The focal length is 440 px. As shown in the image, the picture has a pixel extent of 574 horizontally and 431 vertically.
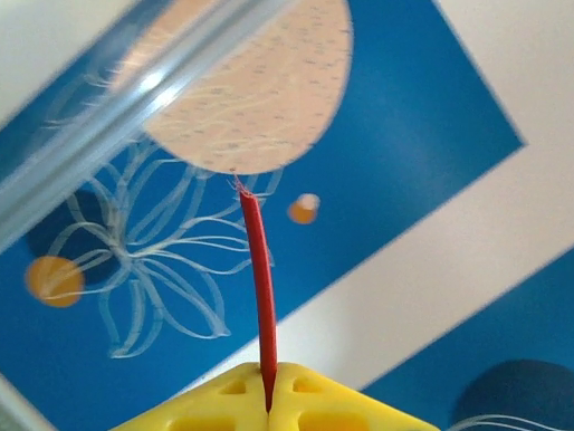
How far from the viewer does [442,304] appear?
0.489 metres

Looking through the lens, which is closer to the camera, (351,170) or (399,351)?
(351,170)

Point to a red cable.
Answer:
[261,280]

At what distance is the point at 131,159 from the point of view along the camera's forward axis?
1.453ft

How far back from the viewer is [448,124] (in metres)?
0.450

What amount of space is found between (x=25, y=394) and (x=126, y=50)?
41.7 centimetres

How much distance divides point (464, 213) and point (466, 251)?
0.137 feet

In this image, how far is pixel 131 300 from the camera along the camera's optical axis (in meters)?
0.474

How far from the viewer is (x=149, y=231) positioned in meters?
0.459

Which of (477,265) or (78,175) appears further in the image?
(477,265)

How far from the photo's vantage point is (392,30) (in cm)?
43.0

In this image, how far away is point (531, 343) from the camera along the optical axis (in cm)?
50.3

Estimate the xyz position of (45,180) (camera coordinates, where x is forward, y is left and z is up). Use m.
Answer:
(0.417, 0.237, 0.035)

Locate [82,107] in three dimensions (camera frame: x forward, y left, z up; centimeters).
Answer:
(36.8, 17.6, 9.3)

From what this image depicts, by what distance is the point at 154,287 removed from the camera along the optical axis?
47.2 centimetres

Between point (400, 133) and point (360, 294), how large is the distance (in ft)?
0.574

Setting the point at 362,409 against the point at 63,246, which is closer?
the point at 362,409

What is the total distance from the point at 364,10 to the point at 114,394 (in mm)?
495
